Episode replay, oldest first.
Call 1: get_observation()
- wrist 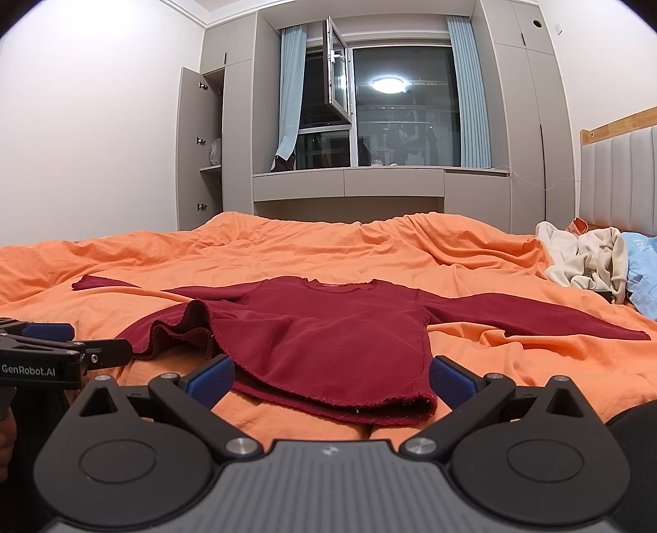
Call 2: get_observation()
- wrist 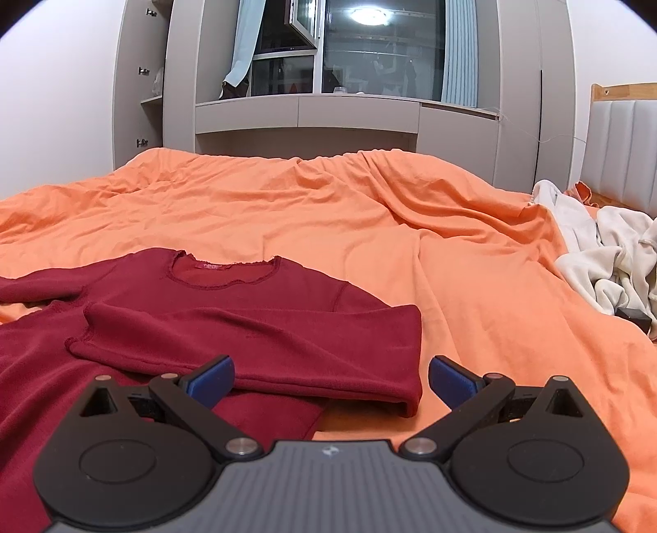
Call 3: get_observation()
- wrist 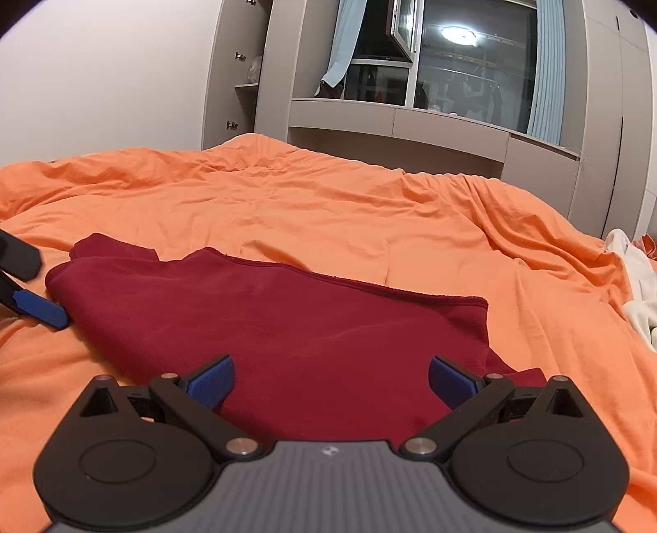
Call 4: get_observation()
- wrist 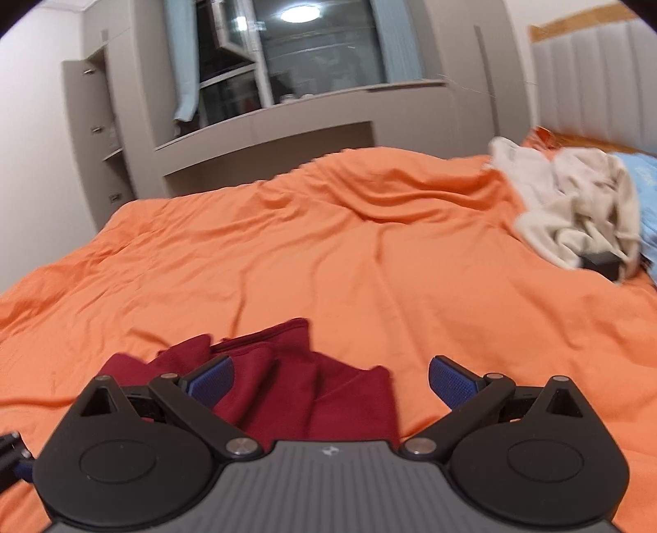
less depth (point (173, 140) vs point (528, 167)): Point (528, 167)
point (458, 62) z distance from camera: 1.26 m
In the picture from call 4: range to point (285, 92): 2.10 m
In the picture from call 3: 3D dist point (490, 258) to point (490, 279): 0.14 m
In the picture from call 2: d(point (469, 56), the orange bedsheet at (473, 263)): 2.02 m
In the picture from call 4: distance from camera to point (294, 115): 1.49 m
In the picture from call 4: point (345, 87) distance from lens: 2.08 m
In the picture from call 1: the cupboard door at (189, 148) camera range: 2.05 m
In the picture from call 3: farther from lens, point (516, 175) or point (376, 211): Point (516, 175)
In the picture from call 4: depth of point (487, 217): 0.55 m
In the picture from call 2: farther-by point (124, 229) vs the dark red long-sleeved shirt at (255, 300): 0.26 m
